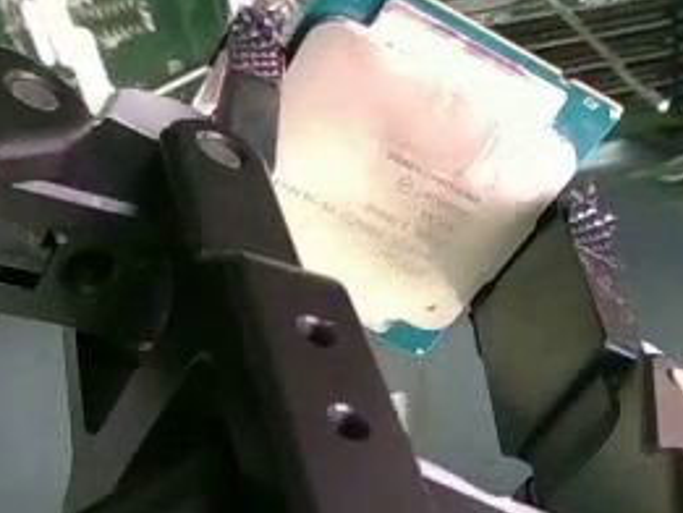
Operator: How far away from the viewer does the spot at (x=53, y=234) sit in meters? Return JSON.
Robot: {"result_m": 0.101}
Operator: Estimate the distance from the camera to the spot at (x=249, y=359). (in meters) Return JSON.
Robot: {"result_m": 0.080}
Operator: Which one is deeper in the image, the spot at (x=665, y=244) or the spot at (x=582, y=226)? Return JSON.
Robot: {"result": "spot at (x=665, y=244)"}
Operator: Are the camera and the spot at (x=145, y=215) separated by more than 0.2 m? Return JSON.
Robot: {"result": false}
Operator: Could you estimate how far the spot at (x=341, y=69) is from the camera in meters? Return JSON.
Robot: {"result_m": 0.137}
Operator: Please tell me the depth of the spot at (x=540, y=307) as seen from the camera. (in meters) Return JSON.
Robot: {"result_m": 0.144}
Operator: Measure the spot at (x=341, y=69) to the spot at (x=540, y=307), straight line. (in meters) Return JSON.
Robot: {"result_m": 0.042}
